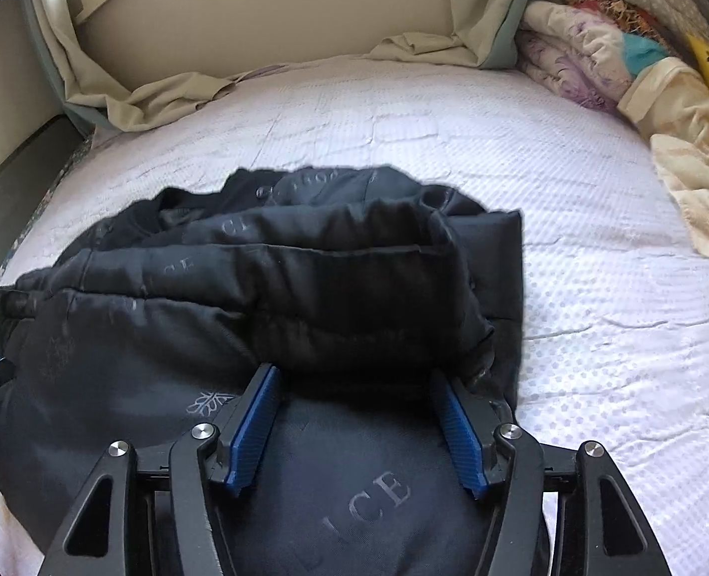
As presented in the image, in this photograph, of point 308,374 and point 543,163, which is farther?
point 543,163

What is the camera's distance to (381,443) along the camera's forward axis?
0.322 ft

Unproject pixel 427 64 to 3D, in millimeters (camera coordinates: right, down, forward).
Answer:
(150, -459, 499)

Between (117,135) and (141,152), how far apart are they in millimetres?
355

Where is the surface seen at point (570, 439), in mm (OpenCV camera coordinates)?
(105, 73, 108)

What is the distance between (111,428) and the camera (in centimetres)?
10.0

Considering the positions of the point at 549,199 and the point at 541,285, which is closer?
the point at 541,285

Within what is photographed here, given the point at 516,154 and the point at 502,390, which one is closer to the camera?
the point at 502,390

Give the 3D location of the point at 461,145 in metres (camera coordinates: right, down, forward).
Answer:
(0.105, -0.140, 0.269)

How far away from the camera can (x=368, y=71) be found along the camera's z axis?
50.5cm

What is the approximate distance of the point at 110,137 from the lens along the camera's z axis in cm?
63.7

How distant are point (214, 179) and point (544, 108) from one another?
458mm

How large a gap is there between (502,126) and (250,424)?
1.205 feet

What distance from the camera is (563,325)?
146 mm

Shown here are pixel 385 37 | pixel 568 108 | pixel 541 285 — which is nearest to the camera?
pixel 541 285

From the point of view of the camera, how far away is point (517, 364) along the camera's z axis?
11.9 centimetres

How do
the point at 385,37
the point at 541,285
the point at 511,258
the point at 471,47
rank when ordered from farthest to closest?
the point at 385,37
the point at 471,47
the point at 541,285
the point at 511,258

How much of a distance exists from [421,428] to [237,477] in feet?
0.217

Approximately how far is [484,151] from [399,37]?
0.556 meters

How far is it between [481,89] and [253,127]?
35.7cm

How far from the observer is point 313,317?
109 mm

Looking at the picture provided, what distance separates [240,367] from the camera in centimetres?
11.4

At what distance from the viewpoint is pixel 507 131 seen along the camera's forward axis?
0.282 metres
